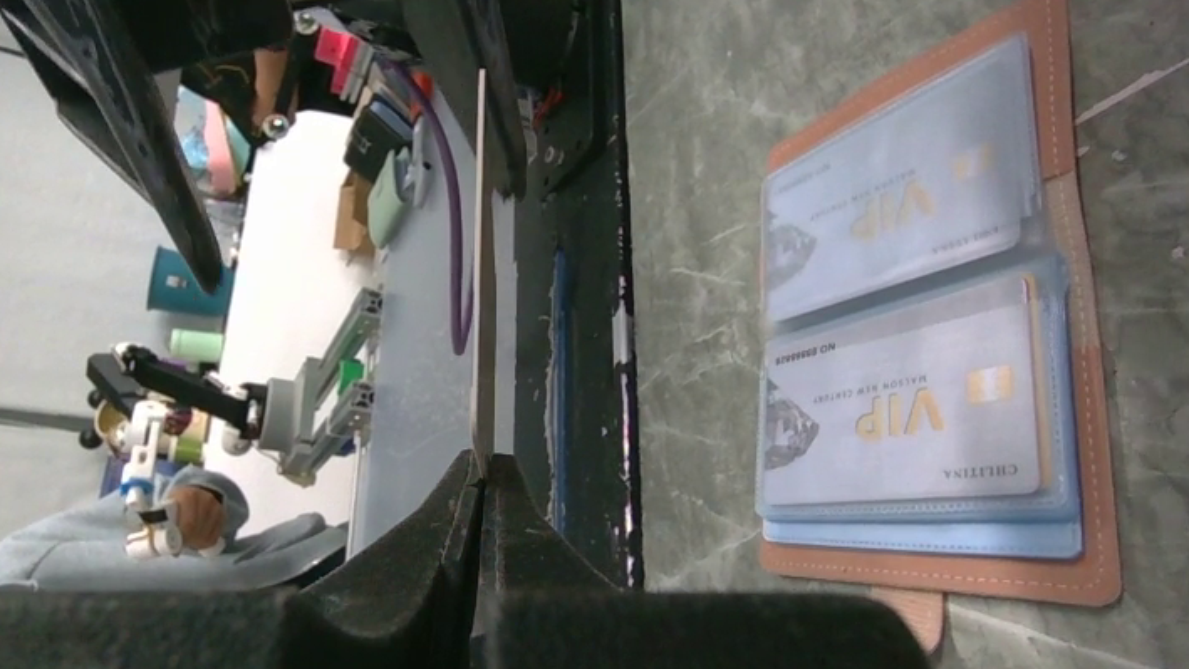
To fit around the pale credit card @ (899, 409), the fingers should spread 2.2 in.
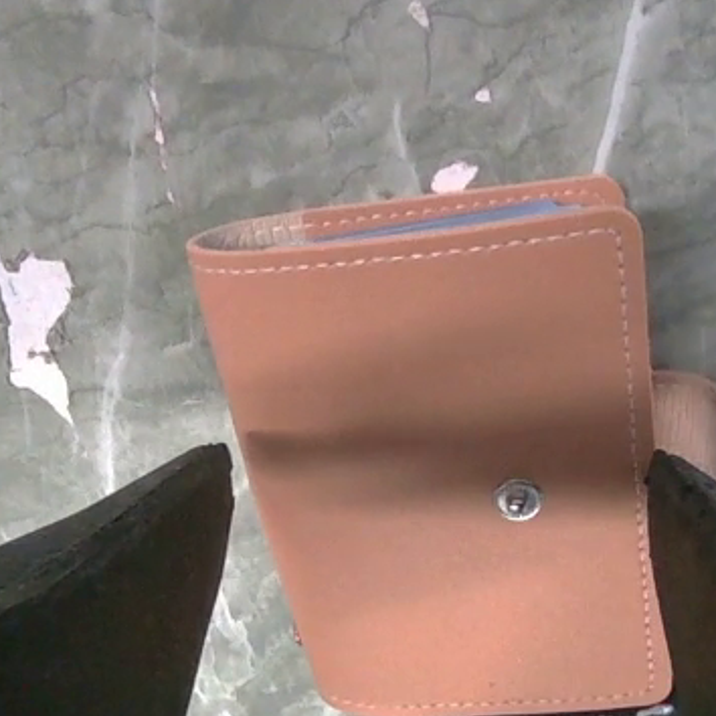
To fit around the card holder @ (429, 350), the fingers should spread 2.7 in.
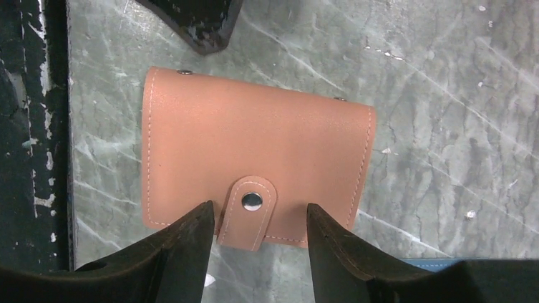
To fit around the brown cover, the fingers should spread 4.1 in.
